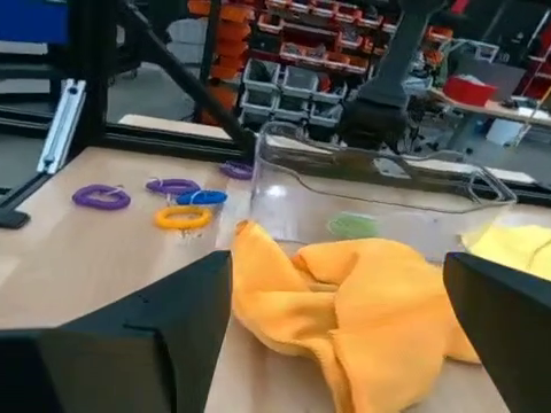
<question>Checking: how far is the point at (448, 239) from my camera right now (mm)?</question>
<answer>Approximately 427 mm.</answer>
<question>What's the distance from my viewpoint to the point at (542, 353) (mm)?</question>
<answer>Approximately 69 mm.</answer>
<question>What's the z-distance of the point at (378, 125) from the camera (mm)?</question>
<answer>Approximately 492 mm.</answer>
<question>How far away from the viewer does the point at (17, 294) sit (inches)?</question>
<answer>Approximately 11.7 in.</answer>
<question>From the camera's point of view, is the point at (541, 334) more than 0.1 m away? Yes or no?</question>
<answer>No.</answer>
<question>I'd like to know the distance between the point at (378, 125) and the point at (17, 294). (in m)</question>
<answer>Approximately 0.415 m.</answer>
